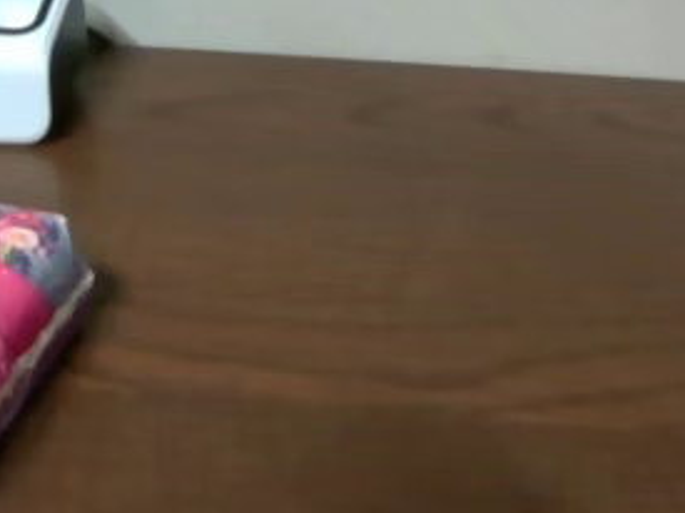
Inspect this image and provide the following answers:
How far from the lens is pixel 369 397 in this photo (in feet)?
1.073

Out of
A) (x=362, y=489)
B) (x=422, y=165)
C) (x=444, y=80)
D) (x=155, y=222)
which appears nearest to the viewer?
(x=362, y=489)

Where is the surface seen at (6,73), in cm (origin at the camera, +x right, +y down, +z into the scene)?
(-18.5, -10.0, 42.7)

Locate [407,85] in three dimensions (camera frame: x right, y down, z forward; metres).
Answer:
(0.045, -0.119, 0.556)

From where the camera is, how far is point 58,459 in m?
0.292

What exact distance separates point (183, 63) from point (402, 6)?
0.161 metres

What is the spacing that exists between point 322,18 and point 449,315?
0.929 ft

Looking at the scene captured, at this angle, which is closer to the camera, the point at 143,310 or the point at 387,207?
the point at 143,310

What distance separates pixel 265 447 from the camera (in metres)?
0.303

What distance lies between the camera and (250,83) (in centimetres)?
54.5

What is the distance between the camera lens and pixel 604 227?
432 mm

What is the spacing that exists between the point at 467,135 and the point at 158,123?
0.192 meters

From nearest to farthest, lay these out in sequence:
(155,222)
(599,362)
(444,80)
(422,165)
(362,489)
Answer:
1. (362,489)
2. (599,362)
3. (155,222)
4. (422,165)
5. (444,80)

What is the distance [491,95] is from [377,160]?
12.5 cm

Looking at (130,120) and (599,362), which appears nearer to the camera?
(599,362)

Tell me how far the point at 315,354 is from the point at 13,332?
122 mm

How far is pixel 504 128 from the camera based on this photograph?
0.517 m

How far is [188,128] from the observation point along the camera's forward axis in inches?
19.36

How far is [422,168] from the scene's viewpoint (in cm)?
47.0

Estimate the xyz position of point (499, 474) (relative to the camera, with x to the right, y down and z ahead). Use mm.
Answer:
(56, 78, 302)

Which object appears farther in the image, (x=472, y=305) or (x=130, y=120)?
(x=130, y=120)

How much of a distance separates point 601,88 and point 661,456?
0.333m

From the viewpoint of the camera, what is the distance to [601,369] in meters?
0.348
